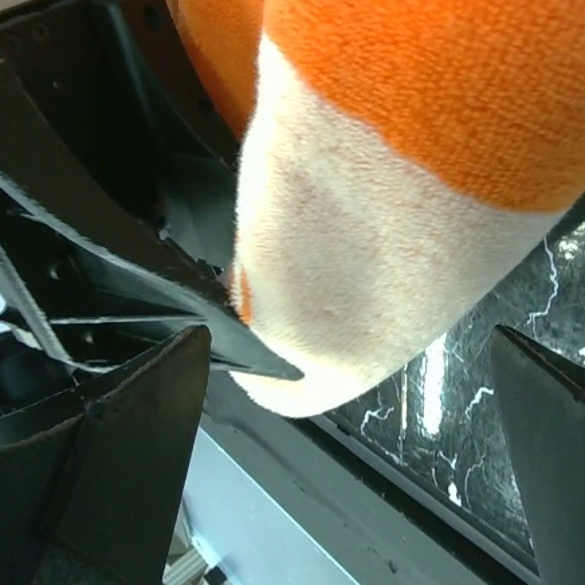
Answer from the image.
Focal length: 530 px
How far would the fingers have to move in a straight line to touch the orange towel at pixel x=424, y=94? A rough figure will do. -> roughly 0.08 m
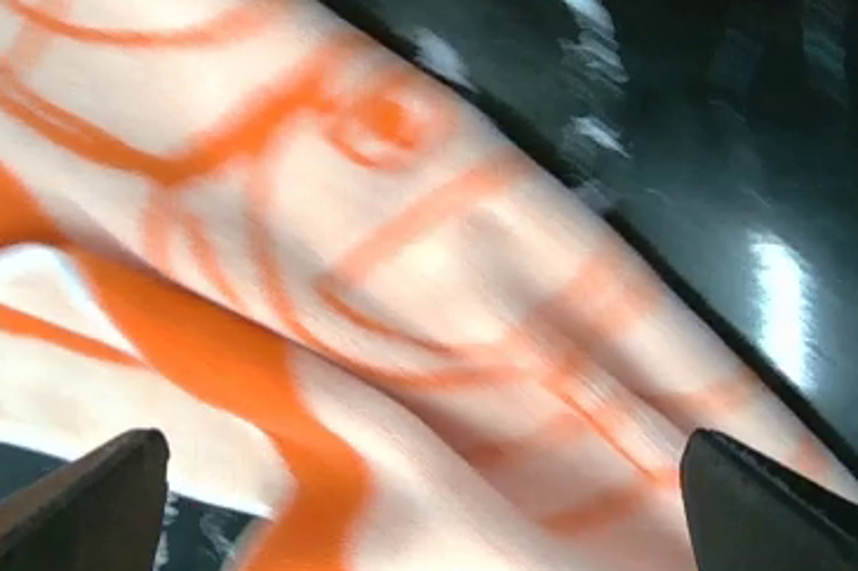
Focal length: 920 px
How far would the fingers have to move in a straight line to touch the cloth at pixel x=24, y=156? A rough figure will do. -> roughly 0.19 m
